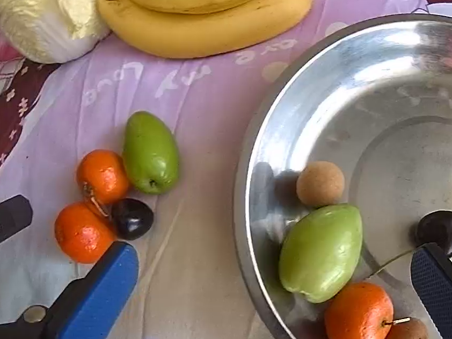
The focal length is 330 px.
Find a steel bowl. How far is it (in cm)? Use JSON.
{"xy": [422, 106], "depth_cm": 20.5}
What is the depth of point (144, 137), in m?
0.19
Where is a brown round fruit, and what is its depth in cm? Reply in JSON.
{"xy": [320, 184], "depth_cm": 17.5}
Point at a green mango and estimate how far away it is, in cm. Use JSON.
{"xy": [320, 250], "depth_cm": 14.9}
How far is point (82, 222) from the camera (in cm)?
17.2
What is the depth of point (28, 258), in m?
0.20
